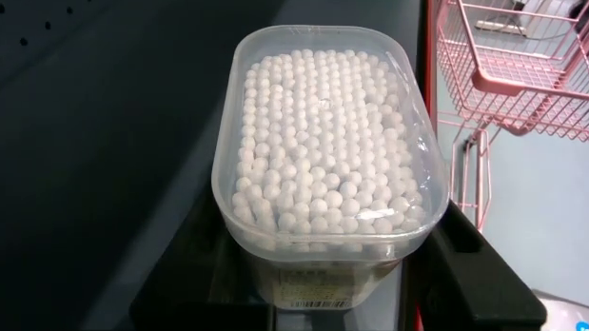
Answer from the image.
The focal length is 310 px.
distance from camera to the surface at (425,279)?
94 mm from the camera.
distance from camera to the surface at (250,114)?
104 mm from the camera.
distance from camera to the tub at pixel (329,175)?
91 mm from the camera.
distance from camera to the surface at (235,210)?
85 mm from the camera.
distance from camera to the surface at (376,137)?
101 mm from the camera.
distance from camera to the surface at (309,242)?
81 mm from the camera.
